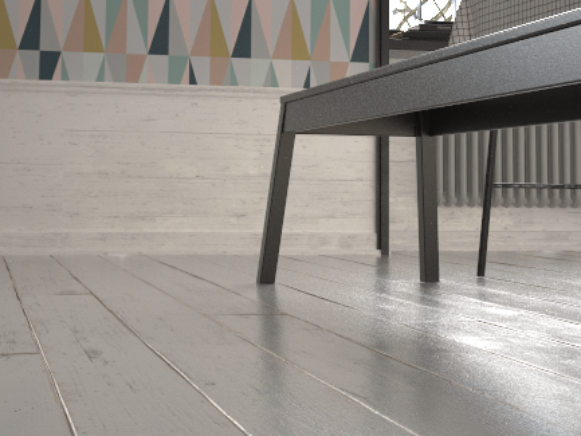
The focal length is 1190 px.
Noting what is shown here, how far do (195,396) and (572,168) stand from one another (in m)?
3.71

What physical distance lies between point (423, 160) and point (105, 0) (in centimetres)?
162

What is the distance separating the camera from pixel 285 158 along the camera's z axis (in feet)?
9.45

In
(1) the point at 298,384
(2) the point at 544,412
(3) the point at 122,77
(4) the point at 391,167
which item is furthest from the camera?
(4) the point at 391,167

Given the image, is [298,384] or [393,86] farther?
[393,86]

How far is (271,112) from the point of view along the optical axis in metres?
4.26

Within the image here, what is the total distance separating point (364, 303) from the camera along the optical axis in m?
2.46

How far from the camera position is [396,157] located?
470 cm

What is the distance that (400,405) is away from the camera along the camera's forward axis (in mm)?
1307

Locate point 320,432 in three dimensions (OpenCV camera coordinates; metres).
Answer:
(0.03, 0.20, 1.15)

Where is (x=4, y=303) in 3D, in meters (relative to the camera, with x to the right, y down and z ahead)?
(-0.56, 0.17, 2.36)

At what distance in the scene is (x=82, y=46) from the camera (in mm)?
4088

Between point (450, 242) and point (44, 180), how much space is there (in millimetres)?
1636

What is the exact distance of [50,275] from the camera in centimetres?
306

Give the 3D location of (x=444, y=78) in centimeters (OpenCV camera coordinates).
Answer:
(25, -22, 189)

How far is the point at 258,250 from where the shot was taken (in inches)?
167

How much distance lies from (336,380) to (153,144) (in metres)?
2.78

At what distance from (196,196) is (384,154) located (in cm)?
71

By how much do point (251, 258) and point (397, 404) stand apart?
271 cm

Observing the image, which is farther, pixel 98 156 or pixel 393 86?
pixel 98 156

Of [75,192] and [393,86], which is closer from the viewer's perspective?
[393,86]

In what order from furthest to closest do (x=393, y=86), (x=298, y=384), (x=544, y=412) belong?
(x=393, y=86) → (x=298, y=384) → (x=544, y=412)

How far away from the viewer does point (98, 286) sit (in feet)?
9.10
